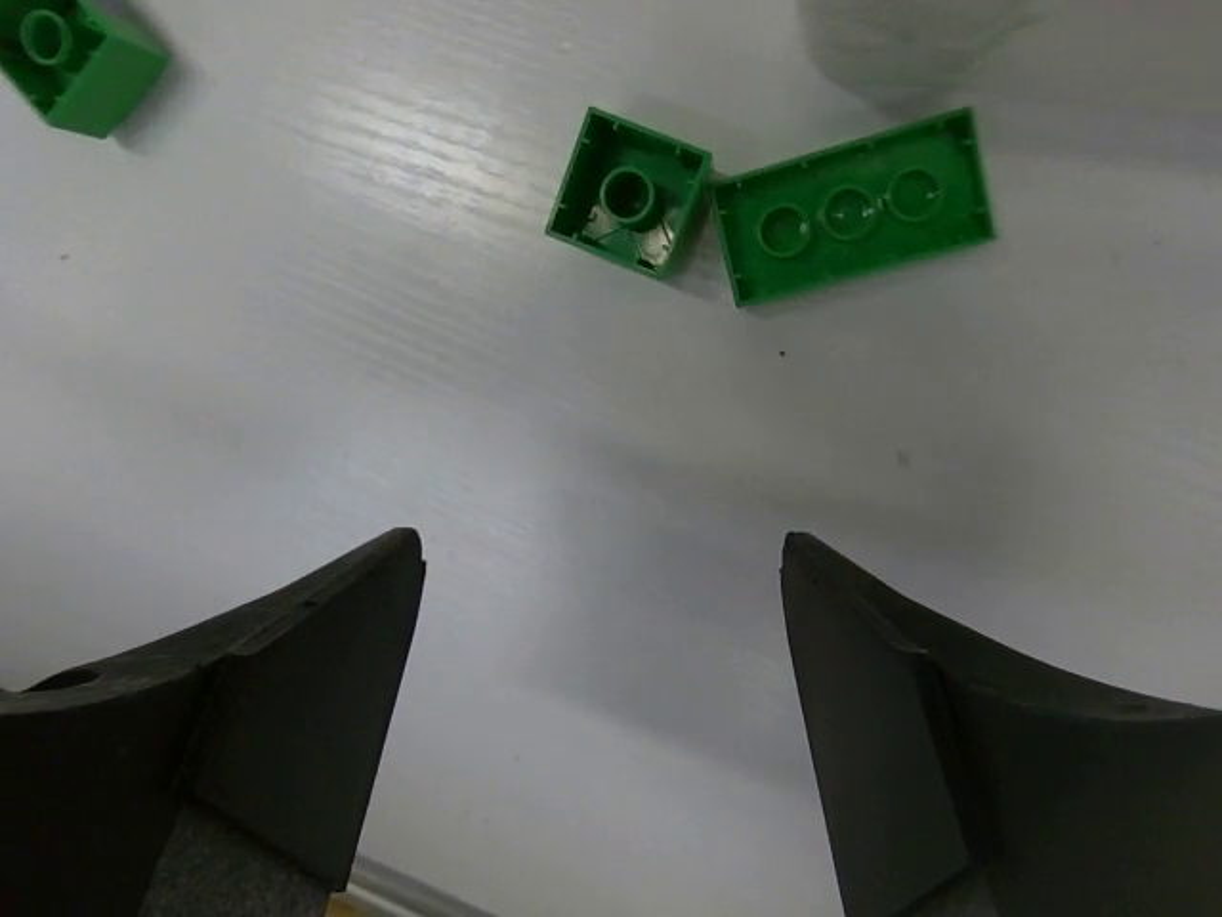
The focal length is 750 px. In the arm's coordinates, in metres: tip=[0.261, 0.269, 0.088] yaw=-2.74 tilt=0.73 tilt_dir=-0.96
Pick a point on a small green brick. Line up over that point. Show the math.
Small green brick: pixel (631, 201)
Spot straight below the gripper: (651, 484)
Offset right in the image ≈ -0.003 m
Offset up in the image ≈ 0.074 m
Image right, in the arm's axes = (cos(yaw), sin(yaw)) = (cos(-2.74), sin(-2.74)) = (-0.920, -0.391)
Image up, in the arm's axes = (-sin(yaw), cos(yaw)) = (0.391, -0.920)
Move = offset right × image right + offset up × image up = -0.003 × (-0.920, -0.391) + 0.074 × (0.391, -0.920) = (0.032, -0.067) m
Target = tip + move = (0.261, 0.269) + (0.032, -0.067) = (0.293, 0.202) m
Length of the move = √(0.032² + (-0.067)²) = 0.074 m
Already lined up (within 0.02 m)? 0.074 ≥ 0.02, so no
